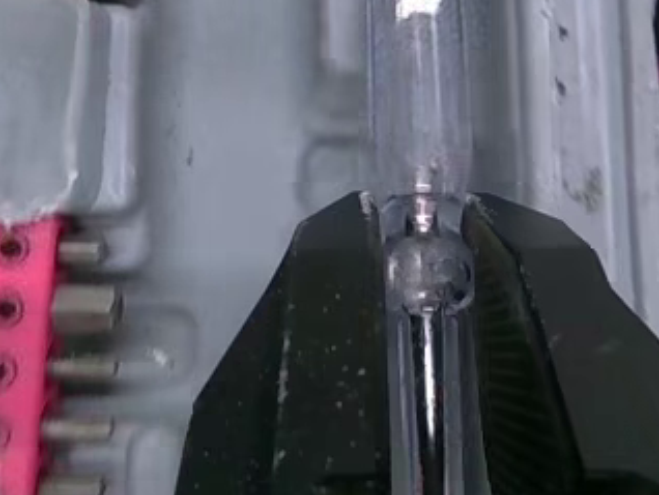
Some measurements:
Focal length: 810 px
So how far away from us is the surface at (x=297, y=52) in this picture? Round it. 12 cm.
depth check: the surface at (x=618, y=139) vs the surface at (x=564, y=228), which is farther The surface at (x=618, y=139).
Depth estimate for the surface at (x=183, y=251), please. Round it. 11 cm.
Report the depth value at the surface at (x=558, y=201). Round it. 11 cm.
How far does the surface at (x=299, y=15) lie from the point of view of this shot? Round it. 12 cm.
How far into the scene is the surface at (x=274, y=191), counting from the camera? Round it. 12 cm.
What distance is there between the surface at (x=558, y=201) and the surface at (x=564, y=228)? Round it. 2 cm.
